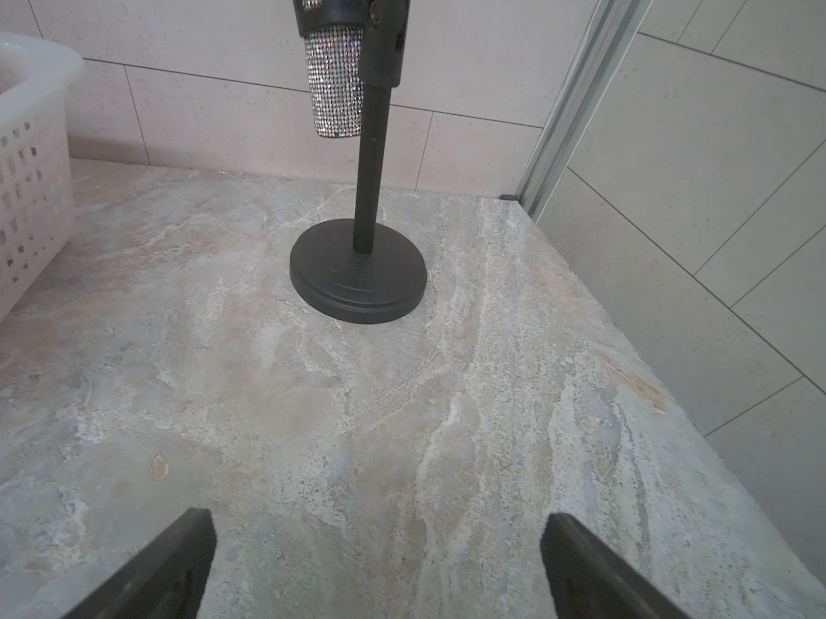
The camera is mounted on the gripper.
Q: How far apart are the fingertips and the black round stand at (360,274)?
A: 19.4 cm.
